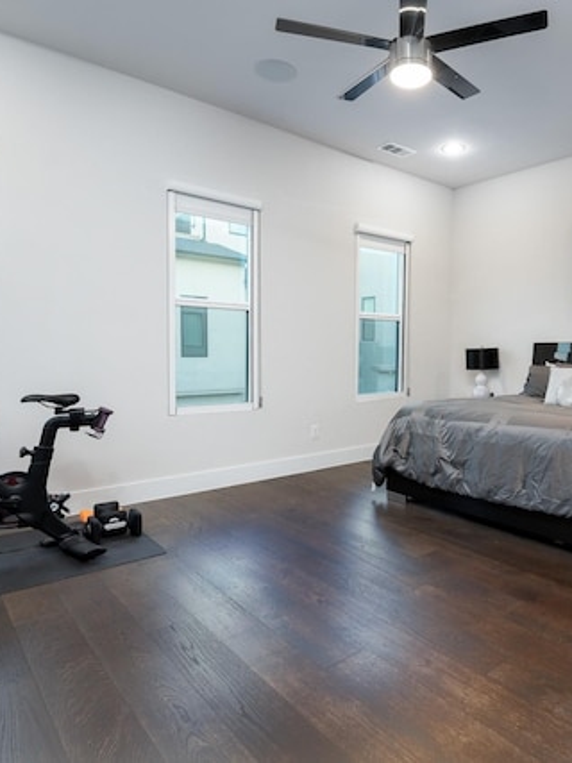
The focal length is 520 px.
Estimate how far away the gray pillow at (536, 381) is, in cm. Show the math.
Endpoints: (542, 364), (533, 397)
Real size ~ 31.9 cm
Apparent size = sqrt((542 - 533)**2 + (397 - 364)**2) = 34 px
Depth = focal length * real size / apparent size = 520 * 31.9 / 34 = 487.9 cm
